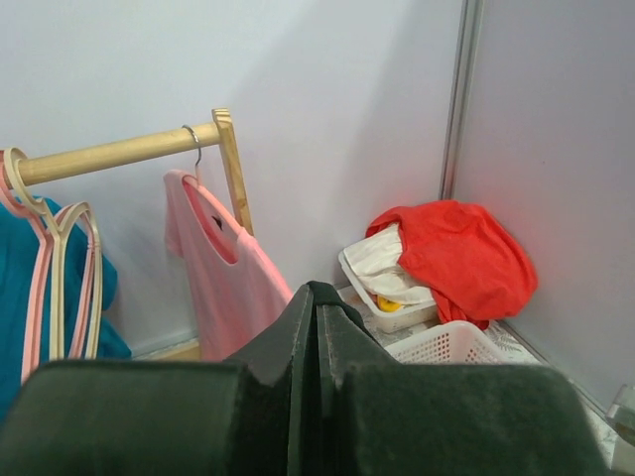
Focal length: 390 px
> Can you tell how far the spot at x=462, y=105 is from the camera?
90.4cm.
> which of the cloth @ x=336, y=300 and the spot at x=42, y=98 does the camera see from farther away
The spot at x=42, y=98.
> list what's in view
A wooden rail with hangers, a pink garment, blue fabric, white baskets, red and white cloth, a small yellow item and the dark gripper.
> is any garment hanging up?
Yes, on the wooden rail.
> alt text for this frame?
Wrist camera view of a dark gripper in front of a wooden clothes rail and white baskets in a pale-walled corner.
